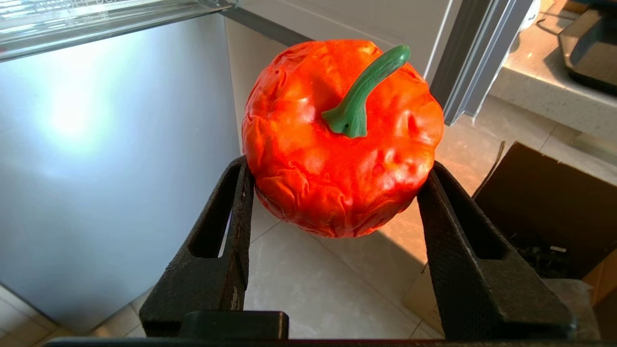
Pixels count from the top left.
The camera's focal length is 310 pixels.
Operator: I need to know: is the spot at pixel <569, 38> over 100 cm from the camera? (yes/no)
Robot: no
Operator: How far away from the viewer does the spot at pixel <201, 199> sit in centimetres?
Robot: The spot at pixel <201, 199> sits about 99.5 cm away.
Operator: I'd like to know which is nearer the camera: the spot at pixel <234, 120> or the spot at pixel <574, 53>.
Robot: The spot at pixel <574, 53> sits closer.
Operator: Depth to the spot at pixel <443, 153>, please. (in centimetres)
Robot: Close to 150.3 cm.
